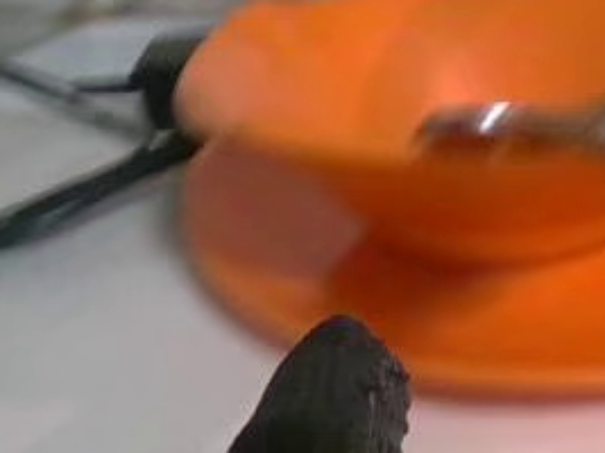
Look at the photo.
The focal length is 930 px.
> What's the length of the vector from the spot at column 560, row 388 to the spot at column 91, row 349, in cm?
13.6
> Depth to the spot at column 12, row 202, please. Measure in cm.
37.1
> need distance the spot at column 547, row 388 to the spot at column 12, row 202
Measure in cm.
23.9
